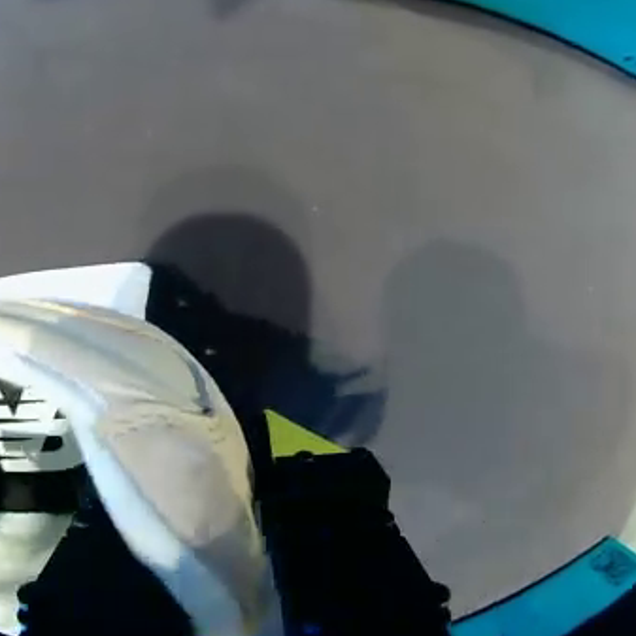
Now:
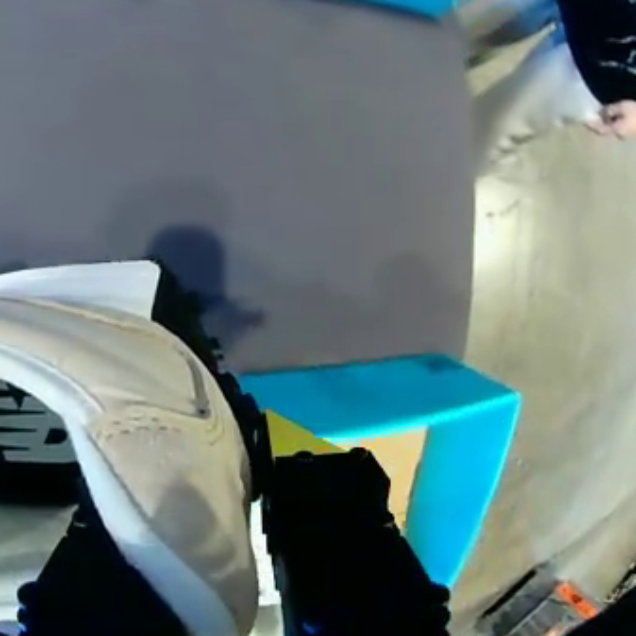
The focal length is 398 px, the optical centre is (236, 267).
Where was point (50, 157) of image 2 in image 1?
hidden
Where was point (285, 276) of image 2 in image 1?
[488, 533]
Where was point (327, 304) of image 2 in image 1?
[524, 544]
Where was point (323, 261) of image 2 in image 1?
[536, 498]
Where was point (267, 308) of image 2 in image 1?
[453, 575]
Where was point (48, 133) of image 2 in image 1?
hidden
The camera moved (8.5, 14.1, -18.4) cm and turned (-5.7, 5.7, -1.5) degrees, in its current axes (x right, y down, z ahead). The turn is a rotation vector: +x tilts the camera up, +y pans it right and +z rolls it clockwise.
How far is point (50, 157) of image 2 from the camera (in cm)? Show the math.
Match in image 1: hidden, so can't triangulate
Depth ~ 33.5 cm
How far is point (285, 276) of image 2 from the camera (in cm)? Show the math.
Match in image 1: (488, 533)
Lens distortion: too large to triangulate
Depth ~ 38.0 cm
